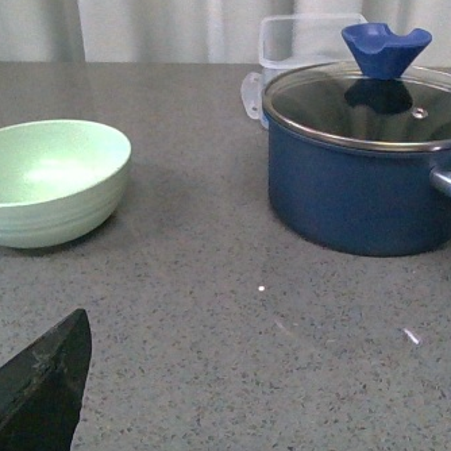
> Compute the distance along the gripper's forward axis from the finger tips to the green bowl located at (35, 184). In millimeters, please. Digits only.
314
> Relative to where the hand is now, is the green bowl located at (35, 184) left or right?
left
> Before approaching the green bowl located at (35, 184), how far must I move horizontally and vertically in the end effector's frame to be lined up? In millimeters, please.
left: 191, down: 137
